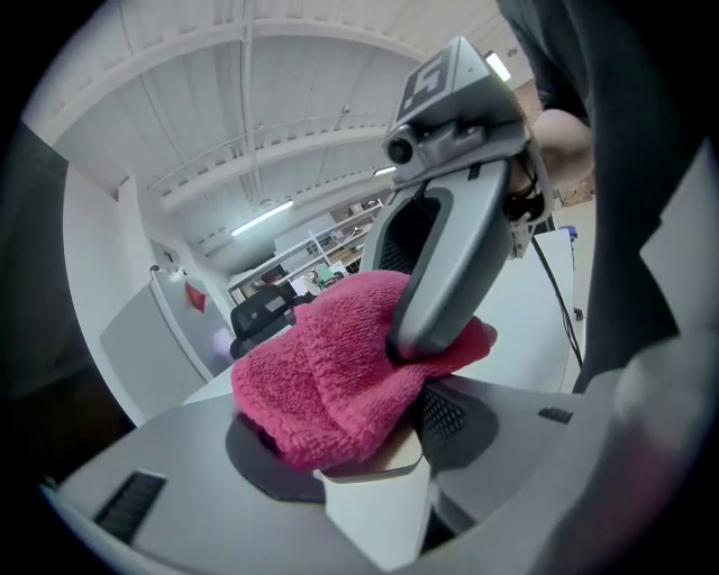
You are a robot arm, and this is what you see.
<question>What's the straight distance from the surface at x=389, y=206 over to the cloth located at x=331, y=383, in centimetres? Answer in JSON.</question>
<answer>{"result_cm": 13.1}</answer>
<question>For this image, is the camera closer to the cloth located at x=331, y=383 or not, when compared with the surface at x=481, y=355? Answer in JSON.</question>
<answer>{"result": true}</answer>
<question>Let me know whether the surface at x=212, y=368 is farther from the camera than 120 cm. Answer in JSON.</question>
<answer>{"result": false}</answer>
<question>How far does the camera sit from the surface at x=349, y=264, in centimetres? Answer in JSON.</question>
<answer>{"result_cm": 357.2}</answer>
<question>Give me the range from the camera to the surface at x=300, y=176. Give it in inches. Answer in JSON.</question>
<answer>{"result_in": 109.1}</answer>
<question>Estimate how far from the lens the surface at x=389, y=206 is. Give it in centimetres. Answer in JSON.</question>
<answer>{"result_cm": 13.2}</answer>
